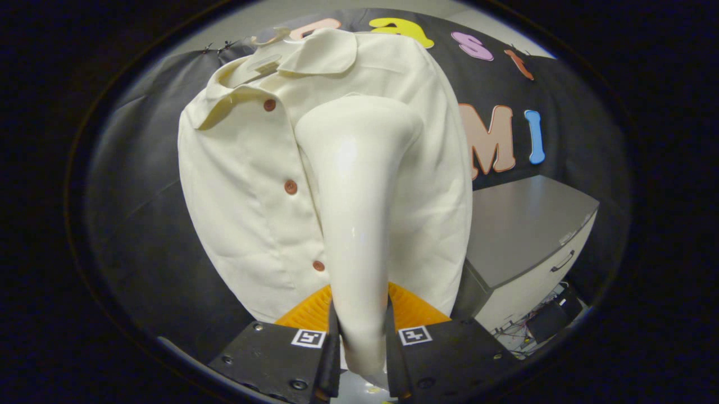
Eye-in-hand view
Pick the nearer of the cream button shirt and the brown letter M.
The cream button shirt.
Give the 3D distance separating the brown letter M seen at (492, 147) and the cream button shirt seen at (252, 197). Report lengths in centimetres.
70.0 cm.
